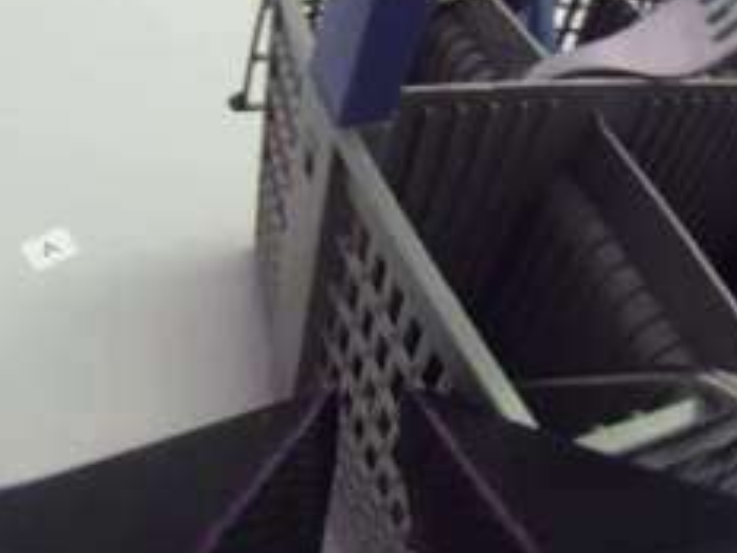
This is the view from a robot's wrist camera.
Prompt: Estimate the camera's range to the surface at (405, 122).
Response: ~15.2 cm

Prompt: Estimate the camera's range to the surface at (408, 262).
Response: ~11.3 cm

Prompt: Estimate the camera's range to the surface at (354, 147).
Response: ~12.7 cm

